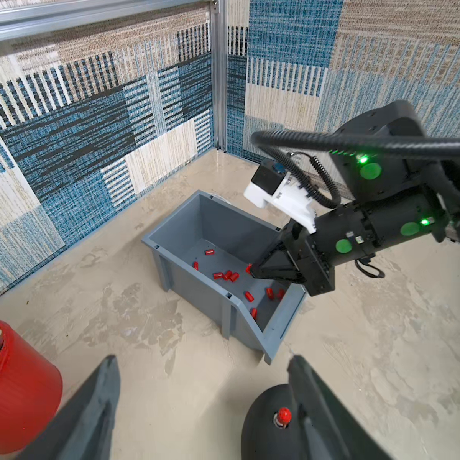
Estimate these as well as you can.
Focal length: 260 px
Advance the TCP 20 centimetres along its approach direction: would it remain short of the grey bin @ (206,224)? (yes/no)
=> yes
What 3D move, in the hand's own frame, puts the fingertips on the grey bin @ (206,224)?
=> right: 0.1 centimetres, down: 15.5 centimetres, forward: 41.4 centimetres
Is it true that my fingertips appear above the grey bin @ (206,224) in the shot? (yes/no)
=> no
